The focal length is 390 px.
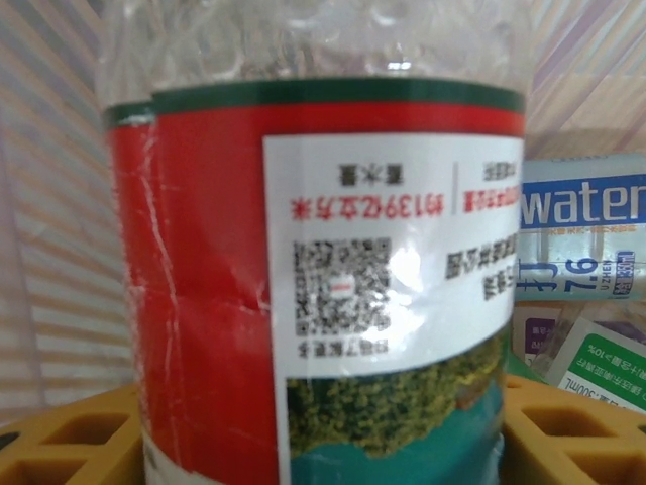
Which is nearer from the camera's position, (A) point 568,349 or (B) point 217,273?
(B) point 217,273

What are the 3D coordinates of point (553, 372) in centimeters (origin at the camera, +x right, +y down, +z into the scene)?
(9.2, 5.2, 15.3)

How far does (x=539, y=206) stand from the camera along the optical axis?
134 millimetres

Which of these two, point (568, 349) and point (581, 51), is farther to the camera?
point (568, 349)

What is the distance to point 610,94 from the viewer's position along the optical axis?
0.14 m

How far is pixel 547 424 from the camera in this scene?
7.1 centimetres

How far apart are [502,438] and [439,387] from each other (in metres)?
0.02

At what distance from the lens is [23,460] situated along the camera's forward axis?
0.191 feet

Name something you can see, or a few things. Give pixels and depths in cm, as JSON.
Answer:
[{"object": "red-labelled bottle", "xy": [323, 254], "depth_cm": 4.7}]

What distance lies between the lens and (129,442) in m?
0.06

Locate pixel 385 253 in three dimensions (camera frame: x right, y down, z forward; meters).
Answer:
(0.008, 0.002, 0.049)

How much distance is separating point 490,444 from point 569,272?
97 mm

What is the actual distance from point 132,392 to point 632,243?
0.503 feet

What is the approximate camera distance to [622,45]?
127 millimetres

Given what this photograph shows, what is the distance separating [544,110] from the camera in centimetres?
15.7

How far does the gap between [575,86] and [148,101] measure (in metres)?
0.15

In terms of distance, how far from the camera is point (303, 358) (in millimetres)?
49

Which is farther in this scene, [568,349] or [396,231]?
[568,349]
